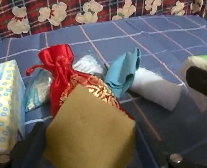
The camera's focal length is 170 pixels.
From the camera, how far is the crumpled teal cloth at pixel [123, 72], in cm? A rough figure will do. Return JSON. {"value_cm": 19}
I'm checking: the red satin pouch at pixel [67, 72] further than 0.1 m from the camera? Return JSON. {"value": true}
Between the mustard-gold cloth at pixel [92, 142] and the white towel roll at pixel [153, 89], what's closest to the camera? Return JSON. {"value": "mustard-gold cloth"}
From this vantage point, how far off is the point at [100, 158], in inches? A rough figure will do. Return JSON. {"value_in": 4}
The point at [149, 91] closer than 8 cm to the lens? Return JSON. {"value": false}
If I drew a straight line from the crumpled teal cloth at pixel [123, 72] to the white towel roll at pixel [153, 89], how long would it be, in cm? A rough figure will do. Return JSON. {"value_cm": 4}
